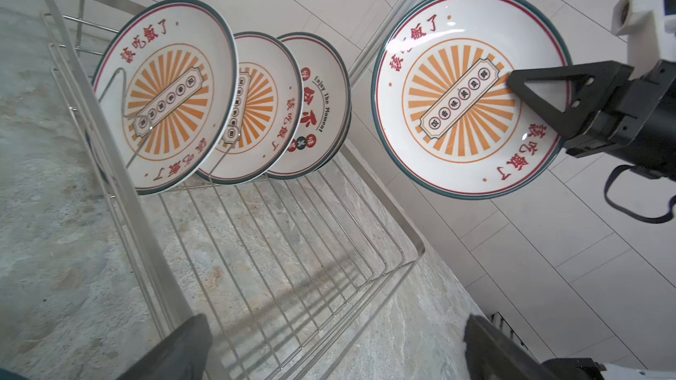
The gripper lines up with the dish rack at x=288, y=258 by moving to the left.
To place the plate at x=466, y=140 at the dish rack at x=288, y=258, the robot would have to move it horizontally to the left in the image.
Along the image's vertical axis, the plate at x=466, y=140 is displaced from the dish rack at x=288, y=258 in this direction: up.
